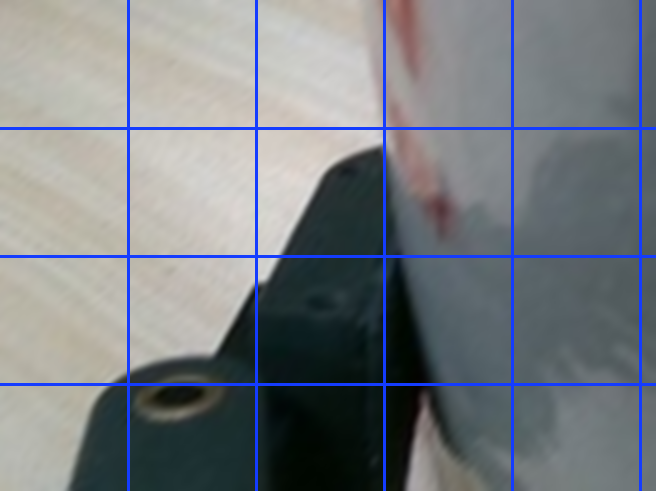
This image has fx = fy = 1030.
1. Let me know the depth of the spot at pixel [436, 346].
Close to 82 mm.
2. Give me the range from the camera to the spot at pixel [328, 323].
Depth: 78 mm.
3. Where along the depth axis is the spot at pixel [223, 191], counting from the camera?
Depth: 191 mm.
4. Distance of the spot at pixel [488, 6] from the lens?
Close to 56 mm.
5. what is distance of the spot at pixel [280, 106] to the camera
Its depth is about 203 mm.
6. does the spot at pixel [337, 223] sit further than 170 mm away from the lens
No
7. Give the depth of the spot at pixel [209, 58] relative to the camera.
I'd estimate 216 mm.
